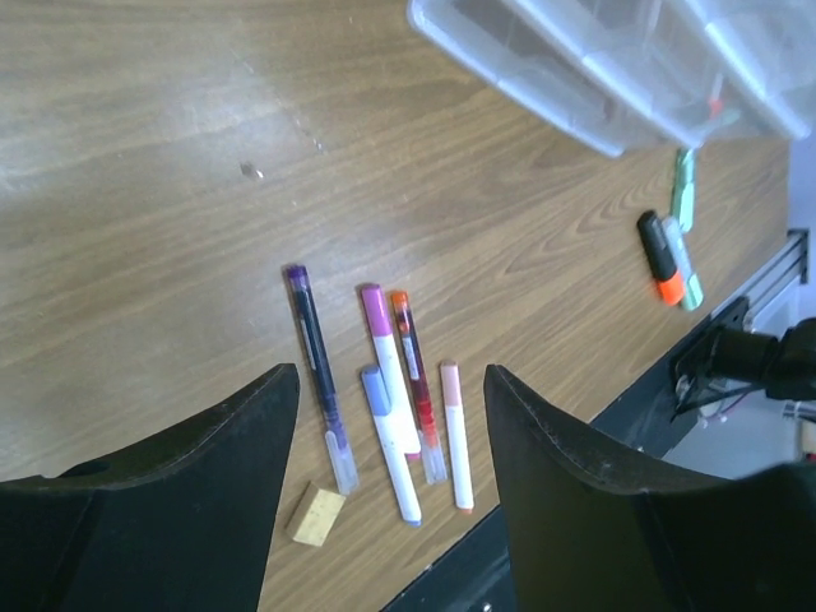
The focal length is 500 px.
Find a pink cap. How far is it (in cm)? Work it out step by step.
Pixel: (451, 389)
Edge pixels: (448, 360), (453, 404)
Apparent size = sqrt((453 - 448)^2 + (404 - 360)^2) = 44 px
Physical size: about 3.2 cm
Depth = focal length * physical size / apparent size = 500 * 3.2 / 44 = 36.4 cm
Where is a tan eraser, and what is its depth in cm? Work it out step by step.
Pixel: (310, 523)
Edge pixels: (301, 542), (327, 490)
Apparent size = sqrt((327 - 301)^2 + (542 - 490)^2) = 58 px
Physical size: about 3.2 cm
Depth = focal length * physical size / apparent size = 500 * 3.2 / 58 = 27.6 cm
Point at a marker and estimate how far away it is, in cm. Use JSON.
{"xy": [386, 423], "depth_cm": 31.6}
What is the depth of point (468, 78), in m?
0.325
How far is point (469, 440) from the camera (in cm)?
37.9
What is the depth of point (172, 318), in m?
0.239
